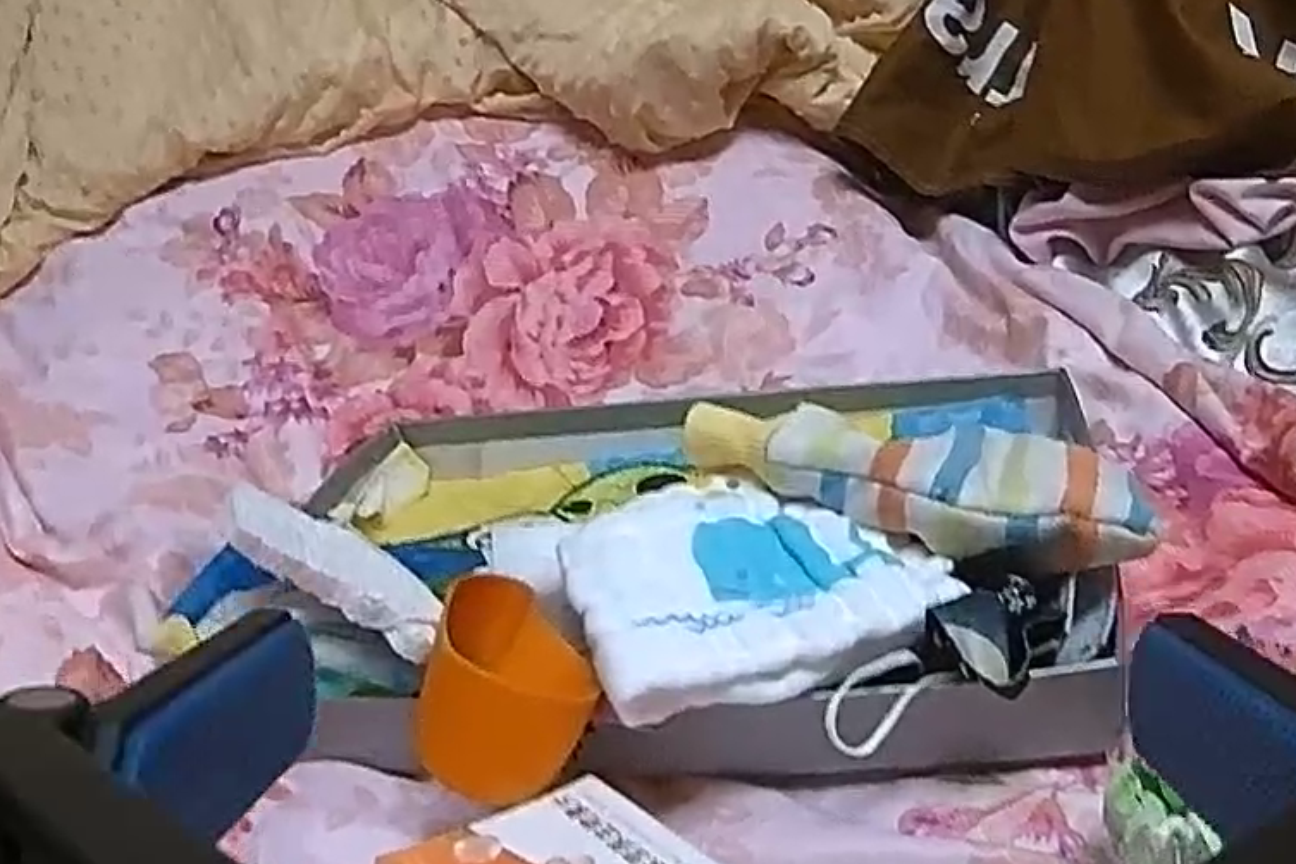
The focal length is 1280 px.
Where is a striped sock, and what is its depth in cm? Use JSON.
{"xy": [949, 481], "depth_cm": 41.0}
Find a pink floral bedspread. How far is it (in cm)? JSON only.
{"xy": [54, 498], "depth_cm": 59.9}
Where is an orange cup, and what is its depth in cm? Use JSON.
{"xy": [501, 713], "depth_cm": 35.9}
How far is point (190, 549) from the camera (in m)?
0.534
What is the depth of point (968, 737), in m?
0.377
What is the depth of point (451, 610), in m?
0.402
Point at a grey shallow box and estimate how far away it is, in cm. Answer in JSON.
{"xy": [1035, 739], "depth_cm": 37.7}
